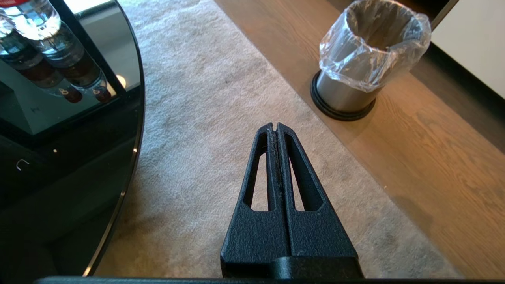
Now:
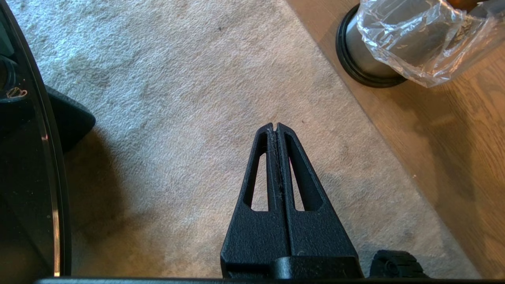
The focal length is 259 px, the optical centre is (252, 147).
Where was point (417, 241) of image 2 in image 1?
[399, 243]
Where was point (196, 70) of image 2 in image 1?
[207, 108]
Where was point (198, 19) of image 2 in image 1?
[211, 76]
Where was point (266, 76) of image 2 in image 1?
[260, 112]
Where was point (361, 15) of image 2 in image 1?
[321, 60]
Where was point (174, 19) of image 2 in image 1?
[193, 75]
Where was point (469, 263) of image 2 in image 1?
[449, 264]
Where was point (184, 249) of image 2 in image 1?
[188, 252]
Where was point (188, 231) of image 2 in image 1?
[193, 234]
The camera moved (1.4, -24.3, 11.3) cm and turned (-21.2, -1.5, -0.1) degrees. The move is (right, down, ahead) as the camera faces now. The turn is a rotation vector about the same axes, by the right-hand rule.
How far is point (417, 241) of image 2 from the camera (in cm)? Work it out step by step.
Match in image 1: (399, 243)
Lens distortion: small
With the camera's turn undone = (399, 243) rotated by (21.2, 1.5, 0.1) degrees = (398, 144)
Parallax in y = 144 - 241 = -97 px
Pixels from centre = 144 - 147 = -3 px
Depth = (focal length * move down - pixels from centre * move ahead) / parallax = (259 * (-24.3) - (-3) * 11.3) / (-97) = (-6293.7 - (-33.9)) / (-97) = -6259.8 / (-97) = 64.5 cm
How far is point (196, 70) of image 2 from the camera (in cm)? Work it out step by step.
Match in image 1: (207, 108)
Lens distortion: small
With the camera's turn undone = (207, 108) rotated by (21.2, 1.5, 0.1) degrees = (208, -1)
Parallax in y = -1 - 70 = -71 px
Pixels from centre = -1 - 147 = -148 px
Depth = (focal length * move down - pixels from centre * move ahead) / parallax = (259 * (-24.3) - (-148) * 11.3) / (-71) = (-6293.7 - (-1672.4)) / (-71) = -4621.3 / (-71) = 65.1 cm
